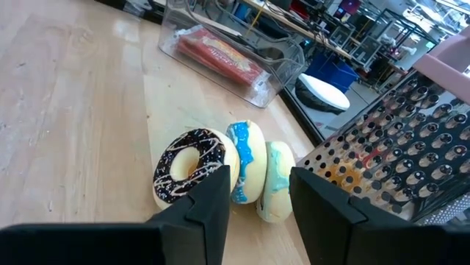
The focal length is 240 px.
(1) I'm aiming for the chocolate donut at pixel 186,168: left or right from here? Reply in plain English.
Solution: To reach the chocolate donut at pixel 186,168, the hand has to go left.
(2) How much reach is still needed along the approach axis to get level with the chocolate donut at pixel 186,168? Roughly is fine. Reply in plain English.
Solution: The chocolate donut at pixel 186,168 lies ahead of the gripper tips, along the gripper axis, by 3in.
